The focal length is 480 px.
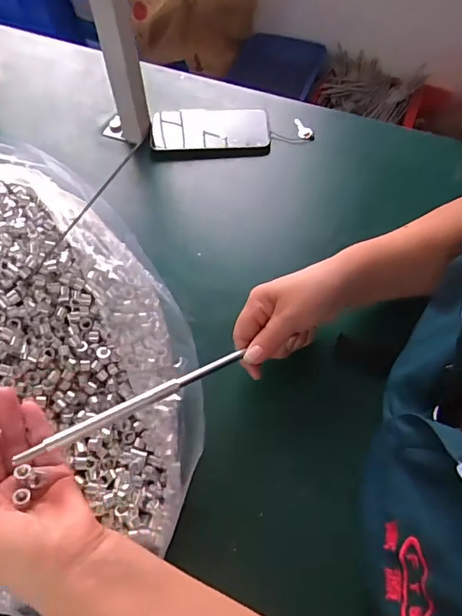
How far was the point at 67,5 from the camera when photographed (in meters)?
1.334

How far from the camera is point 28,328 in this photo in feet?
1.484

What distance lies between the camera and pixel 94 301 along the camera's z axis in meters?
0.460

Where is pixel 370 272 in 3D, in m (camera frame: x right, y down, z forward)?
(0.133, -0.034, 0.454)

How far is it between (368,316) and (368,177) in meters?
0.204

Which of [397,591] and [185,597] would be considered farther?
[185,597]

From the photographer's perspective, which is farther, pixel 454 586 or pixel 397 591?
pixel 397 591

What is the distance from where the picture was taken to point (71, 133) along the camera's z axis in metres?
0.681

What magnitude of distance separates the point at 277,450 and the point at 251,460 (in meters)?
0.032

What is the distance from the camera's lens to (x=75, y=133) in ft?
2.222

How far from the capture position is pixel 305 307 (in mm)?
435

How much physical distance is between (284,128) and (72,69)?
1.110 ft

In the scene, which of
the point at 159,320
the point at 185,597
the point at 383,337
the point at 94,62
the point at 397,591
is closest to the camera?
the point at 397,591

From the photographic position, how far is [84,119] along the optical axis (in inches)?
26.93

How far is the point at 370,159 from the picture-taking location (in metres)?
0.623

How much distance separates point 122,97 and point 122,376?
1.175ft

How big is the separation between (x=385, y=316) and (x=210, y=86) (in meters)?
0.422

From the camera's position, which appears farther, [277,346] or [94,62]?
[94,62]

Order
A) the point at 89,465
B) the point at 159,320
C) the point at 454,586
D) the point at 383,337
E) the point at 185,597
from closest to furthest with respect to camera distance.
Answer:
1. the point at 454,586
2. the point at 185,597
3. the point at 89,465
4. the point at 159,320
5. the point at 383,337

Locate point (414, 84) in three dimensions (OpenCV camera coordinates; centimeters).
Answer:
(57.1, -69.5, 148.7)

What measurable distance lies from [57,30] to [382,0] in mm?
944

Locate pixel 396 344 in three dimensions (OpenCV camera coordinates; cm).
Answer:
(18.3, 4.1, 52.9)

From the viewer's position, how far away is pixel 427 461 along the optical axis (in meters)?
0.293
